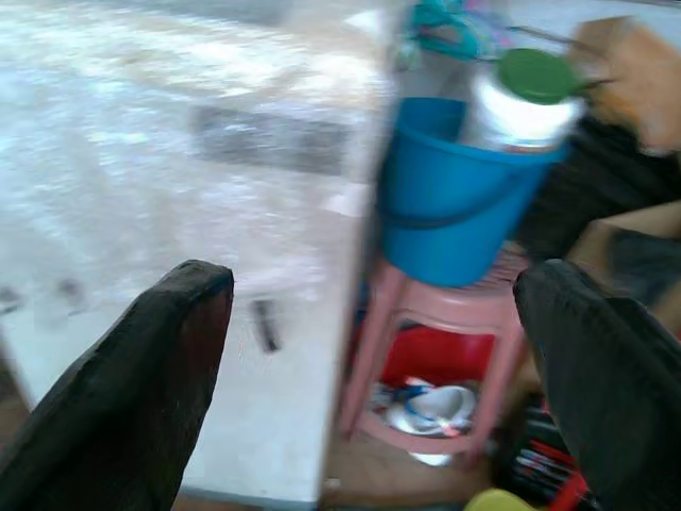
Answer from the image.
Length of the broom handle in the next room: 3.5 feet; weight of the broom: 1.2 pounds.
1. Which one is closer to the lens, the spot at pixel (189,438) or the spot at pixel (321,211), in this image? Answer in a sentence.
Between the spot at pixel (321,211) and the spot at pixel (189,438), the nearer to the camera turns out to be the spot at pixel (189,438).
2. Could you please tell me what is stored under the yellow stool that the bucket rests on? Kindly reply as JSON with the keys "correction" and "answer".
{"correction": "The stool is pink, not yellow.", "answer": "There are red and white items under it."}
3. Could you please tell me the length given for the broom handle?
3.5 feet
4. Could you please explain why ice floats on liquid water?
Ice floats because it is less dense than liquid water.
5. Along the viewing direction, how far away is the spot at (161,181) (millimeters)? Answer in a sentence.
From the viewpoint of this photo, the spot at (161,181) is 403 mm away.
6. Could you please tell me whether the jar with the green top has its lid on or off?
The jar has its lid on.
7. Quick one: the spot at pixel (216,20) or the spot at pixel (188,232), which is farther out from the camera? Answer in a sentence.
In this photo, of the spot at pixel (188,232) and the spot at pixel (216,20), the more distant one is the spot at pixel (188,232).
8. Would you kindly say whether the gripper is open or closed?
It is open.
